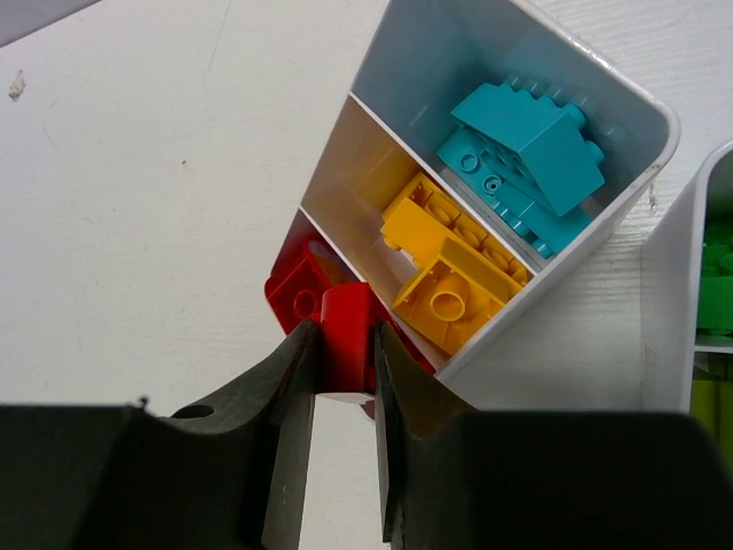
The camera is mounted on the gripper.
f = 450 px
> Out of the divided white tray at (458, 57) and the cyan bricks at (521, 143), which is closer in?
The cyan bricks is nearer the lens.
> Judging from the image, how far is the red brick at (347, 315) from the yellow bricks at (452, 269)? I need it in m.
Estimated: 0.042 metres.
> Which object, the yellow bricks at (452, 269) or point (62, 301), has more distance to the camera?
Point (62, 301) is further.
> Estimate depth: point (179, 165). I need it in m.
About 0.357 metres.
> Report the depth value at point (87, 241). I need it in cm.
Looks like 40.5 centimetres.
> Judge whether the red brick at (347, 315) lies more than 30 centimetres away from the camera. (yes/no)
No
